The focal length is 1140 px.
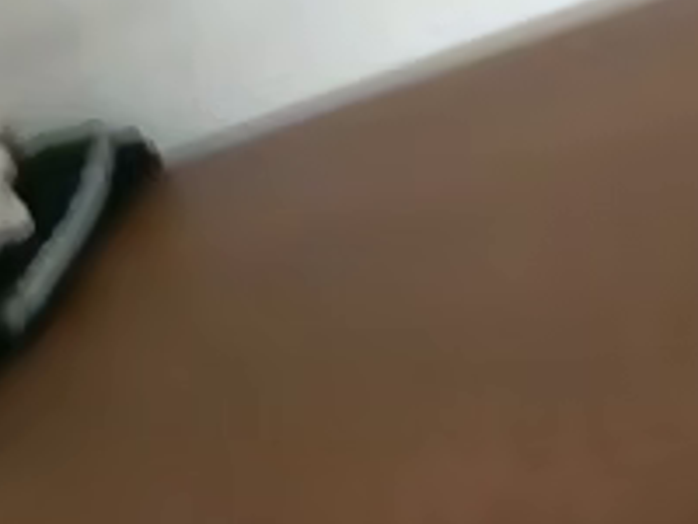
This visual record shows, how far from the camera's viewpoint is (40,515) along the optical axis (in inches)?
21.54

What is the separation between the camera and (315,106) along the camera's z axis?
2.548ft

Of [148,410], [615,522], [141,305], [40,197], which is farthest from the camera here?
[40,197]

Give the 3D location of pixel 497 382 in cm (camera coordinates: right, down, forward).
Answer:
(5.5, 4.4, 43.7)

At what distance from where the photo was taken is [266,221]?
668 millimetres

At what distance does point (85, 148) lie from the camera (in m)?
0.844

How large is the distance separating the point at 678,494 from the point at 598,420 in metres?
0.047

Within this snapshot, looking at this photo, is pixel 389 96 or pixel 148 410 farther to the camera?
pixel 389 96

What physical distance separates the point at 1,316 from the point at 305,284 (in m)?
0.233

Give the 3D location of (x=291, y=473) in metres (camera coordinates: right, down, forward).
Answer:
(-0.024, 0.083, 0.463)

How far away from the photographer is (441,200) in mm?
570

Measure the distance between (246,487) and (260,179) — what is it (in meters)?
0.296

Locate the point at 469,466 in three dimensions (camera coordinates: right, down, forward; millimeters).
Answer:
(41, 70, 409)

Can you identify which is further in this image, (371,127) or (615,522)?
(371,127)

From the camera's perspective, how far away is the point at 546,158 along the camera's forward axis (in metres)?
0.547

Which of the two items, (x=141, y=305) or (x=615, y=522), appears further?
(x=141, y=305)

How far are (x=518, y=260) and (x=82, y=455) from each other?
239mm

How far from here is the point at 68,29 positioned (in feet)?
2.732

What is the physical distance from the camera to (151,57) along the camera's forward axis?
81.9 cm

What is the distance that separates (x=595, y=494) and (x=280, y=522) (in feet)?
0.427

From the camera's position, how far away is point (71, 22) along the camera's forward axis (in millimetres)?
828

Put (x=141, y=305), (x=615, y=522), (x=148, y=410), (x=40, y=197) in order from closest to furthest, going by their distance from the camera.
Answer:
(x=615, y=522), (x=148, y=410), (x=141, y=305), (x=40, y=197)

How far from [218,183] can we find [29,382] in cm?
18.3
